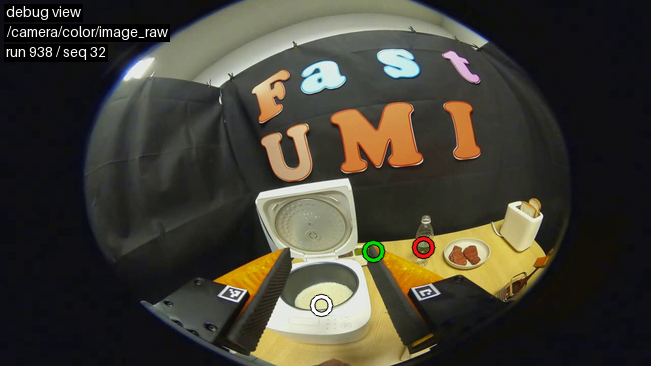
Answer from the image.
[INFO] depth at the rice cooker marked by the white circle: 33.6 centimeters
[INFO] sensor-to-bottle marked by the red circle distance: 42.9 centimeters
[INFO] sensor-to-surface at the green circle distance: 13.2 centimeters
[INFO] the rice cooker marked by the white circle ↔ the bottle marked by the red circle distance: 38.3 centimeters
